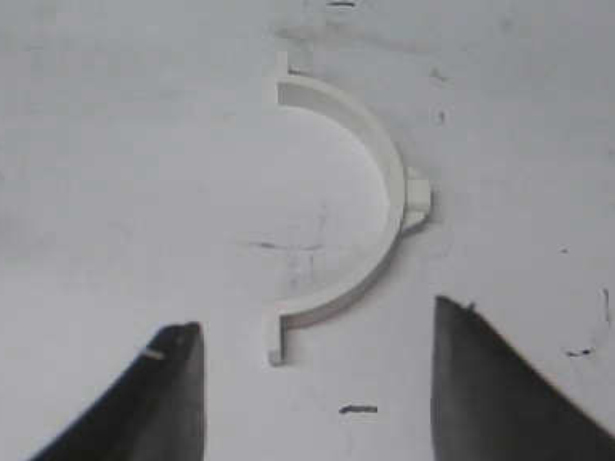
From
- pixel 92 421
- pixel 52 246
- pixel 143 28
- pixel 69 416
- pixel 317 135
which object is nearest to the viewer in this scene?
pixel 92 421

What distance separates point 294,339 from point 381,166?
0.093 meters

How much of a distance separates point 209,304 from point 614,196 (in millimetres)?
197

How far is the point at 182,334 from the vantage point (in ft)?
0.367

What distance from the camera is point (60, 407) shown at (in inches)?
13.30

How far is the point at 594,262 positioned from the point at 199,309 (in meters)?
0.180

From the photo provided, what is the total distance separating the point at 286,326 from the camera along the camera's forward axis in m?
0.351

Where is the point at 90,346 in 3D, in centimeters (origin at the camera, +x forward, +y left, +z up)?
(34.8, 9.4, -4.9)

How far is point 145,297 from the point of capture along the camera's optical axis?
14.06 inches

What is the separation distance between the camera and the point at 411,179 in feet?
1.218

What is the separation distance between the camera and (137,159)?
385 mm

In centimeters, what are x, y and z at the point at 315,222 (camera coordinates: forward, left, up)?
(37.3, -0.4, 0.4)

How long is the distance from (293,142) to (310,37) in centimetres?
6.5

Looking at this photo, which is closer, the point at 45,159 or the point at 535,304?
the point at 535,304

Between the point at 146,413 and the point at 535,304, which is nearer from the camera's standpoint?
the point at 146,413

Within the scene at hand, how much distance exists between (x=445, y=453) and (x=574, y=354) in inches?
10.04

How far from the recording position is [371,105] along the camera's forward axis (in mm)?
399

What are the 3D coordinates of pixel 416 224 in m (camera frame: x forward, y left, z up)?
(0.371, -0.051, 0.003)

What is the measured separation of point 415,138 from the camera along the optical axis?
0.391 metres

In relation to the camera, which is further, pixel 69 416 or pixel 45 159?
pixel 45 159

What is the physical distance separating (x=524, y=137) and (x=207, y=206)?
0.524 ft

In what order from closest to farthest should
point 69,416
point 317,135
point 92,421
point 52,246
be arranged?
point 92,421
point 69,416
point 52,246
point 317,135

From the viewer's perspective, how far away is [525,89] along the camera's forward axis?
403 mm
